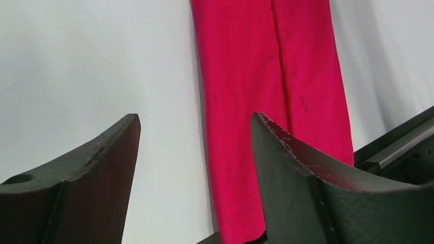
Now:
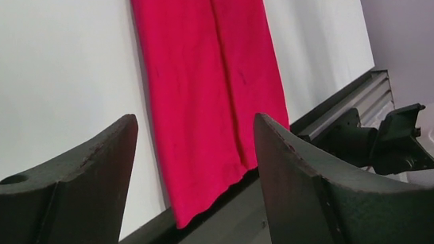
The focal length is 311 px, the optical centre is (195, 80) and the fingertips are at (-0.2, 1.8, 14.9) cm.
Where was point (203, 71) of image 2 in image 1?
[263, 96]
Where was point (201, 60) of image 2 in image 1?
[261, 86]
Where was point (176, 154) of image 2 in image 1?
[228, 179]
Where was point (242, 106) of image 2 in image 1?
[302, 134]
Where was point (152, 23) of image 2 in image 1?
[213, 48]
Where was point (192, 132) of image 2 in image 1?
[247, 157]
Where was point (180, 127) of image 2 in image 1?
[234, 152]
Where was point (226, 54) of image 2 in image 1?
[288, 80]
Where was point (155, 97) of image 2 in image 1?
[211, 121]
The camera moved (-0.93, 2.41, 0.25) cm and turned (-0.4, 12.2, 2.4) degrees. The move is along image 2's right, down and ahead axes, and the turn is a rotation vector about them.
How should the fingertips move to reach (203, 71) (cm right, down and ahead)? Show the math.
Match in image 1: (263, 96)
Lens distortion: small
Corrected for the turn = (263, 96) rotated by (0.4, -12.2, -2.4) degrees = (196, 92)
Disparity in y = 92 - 71 = 21 px
Pixels from centre = 92 - 80 = 12 px
Depth = (focal length * move down - pixels from centre * move ahead) / disparity = (311 * 2.41 - 12 * 0.25) / 21 = (749.51 - 3) / 21 = 746.51 / 21 = 35.5 cm
Right of the camera = (x - centre x) * depth / focal length = (203 - 195) * 35.5 / 311 = 0.9 cm
Down from the camera = (y - centre y) * depth / focal length = (71 - 80) * 35.5 / 311 = -1.0 cm
Offset = (right, down, depth) - fingertips = (0.9, -1.0, 35.5) - (-0.2, 1.8, 14.9) = (1.1, -2.8, 20.6) cm
If I closed now, would that point be between the fingertips? no
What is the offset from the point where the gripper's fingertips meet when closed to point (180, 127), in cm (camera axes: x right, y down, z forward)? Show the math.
Match in image 1: (234, 152)
Lens distortion: small
Corrected for the turn = (234, 152) rotated by (0.4, -12.2, -2.4) degrees = (170, 149)
Disparity in y = 149 - 127 = 22 px
Pixels from centre = 149 - 80 = 69 px
Depth = (focal length * move down - pixels from centre * move ahead) / disparity = (311 * 2.41 - 69 * 0.25) / 22 = (749.51 - 17.25) / 22 = 732.26 / 22 = 33.3 cm
Right of the camera = (x - centre x) * depth / focal length = (180 - 195) * 33.3 / 311 = -1.6 cm
Down from the camera = (y - centre y) * depth / focal length = (127 - 80) * 33.3 / 311 = 5.0 cm
Offset = (right, down, depth) - fingertips = (-1.6, 5.0, 33.3) - (-0.2, 1.8, 14.9) = (-1.4, 3.2, 18.4) cm
If I closed now, would that point be between the fingertips? no
